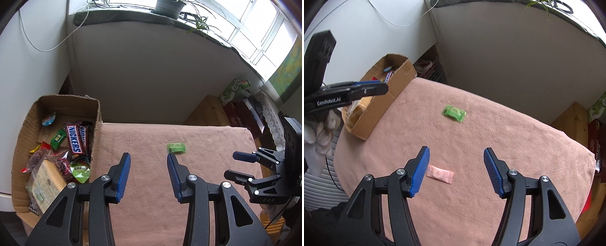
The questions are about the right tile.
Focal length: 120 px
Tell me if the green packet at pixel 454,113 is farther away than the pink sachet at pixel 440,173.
Yep
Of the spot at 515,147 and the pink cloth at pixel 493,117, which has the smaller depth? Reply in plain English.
The spot at 515,147 is closest.
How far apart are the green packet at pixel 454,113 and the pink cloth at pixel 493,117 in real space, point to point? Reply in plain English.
0.077 m or so.
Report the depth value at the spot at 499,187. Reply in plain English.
Somewhere near 0.065 m.
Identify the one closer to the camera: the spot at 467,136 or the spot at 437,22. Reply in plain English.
The spot at 467,136 is in front.
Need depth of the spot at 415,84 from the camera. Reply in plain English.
The depth is 0.297 m.
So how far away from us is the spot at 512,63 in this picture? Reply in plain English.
The spot at 512,63 sits about 0.527 m away.
